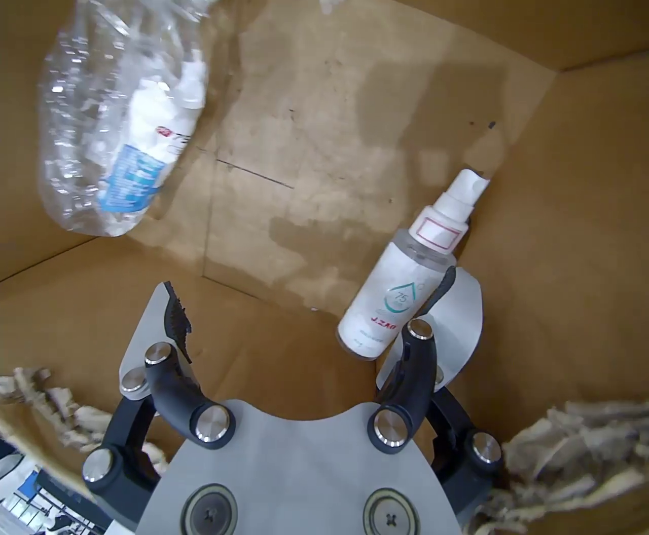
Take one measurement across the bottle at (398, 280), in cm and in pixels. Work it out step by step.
Real span: about 14.1 cm
Opposite edges: (345, 348), (481, 178)
Span in pixels = sqrt((481 - 345)^2 + (348 - 178)^2) = 218 px
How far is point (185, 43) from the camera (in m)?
0.121
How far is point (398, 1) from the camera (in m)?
0.116
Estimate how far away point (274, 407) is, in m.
0.162
